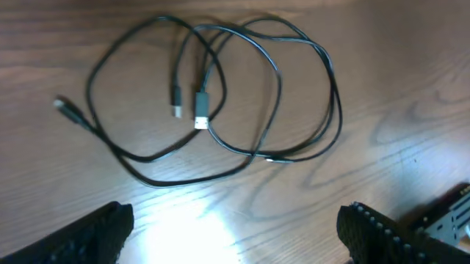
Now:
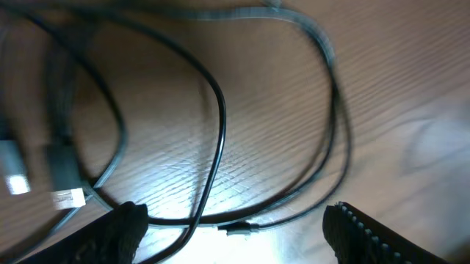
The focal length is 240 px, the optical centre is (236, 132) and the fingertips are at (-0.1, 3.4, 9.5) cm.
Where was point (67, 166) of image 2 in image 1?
[204, 104]
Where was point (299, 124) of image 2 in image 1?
[313, 104]
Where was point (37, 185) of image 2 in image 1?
[184, 115]
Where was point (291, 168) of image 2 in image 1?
[308, 130]
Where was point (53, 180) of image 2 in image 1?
[194, 112]
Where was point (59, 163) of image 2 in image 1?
[200, 102]
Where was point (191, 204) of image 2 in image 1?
[252, 142]
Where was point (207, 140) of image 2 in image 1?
[265, 105]
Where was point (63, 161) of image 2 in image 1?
[202, 101]
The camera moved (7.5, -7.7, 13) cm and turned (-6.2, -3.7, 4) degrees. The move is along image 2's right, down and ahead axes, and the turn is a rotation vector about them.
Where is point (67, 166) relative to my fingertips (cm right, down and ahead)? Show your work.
In image 1: (204, 104)
Lens distortion: small
Without the rotation = (204, 104) rotated by (6.2, 3.7, -4) degrees = (216, 79)
Parallax in x = 216 - 67 = 149 px
Pixels from centre = 216 - 236 = -20 px
Depth = (focal length * move right - pixels from centre * move ahead) / parallax = (240 * 7.5 - (-20) * 13) / 149 = (1800 - (-260)) / 149 = 2060 / 149 = 13.8 cm
Right of the camera ≈ -9.9 cm
Down from the camera ≈ 2.0 cm
Offset = (right, down, depth) - fingertips = (-9.9, 2.0, 13.8) - (-0.1, 3.4, 9.5) = (-9.8, -1.4, 4.3) cm
Is that point where the fingertips would close? no
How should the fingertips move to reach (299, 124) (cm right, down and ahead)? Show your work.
In image 1: (313, 104)
Lens distortion: small
Without the rotation = (313, 104) rotated by (6.2, 3.7, -4) degrees = (329, 70)
Parallax in y = 70 - 124 = -54 px
Pixels from centre = 70 - 132 = -62 px
Depth = (focal length * move down - pixels from centre * move ahead) / parallax = (240 * (-7.7) - (-62) * 13) / (-54) = (-1848 - (-806)) / (-54) = -1042 / (-54) = 19.3 cm
Right of the camera = (x - centre x) * depth / focal length = (299 - 236) * 19.3 / 240 = 5.1 cm
Down from the camera = (y - centre y) * depth / focal length = (124 - 132) * 19.3 / 240 = -0.6 cm
Offset = (right, down, depth) - fingertips = (5.1, -0.6, 19.3) - (-0.1, 3.4, 9.5) = (5.2, -4.0, 9.8) cm
Is that point where the fingertips would close? no
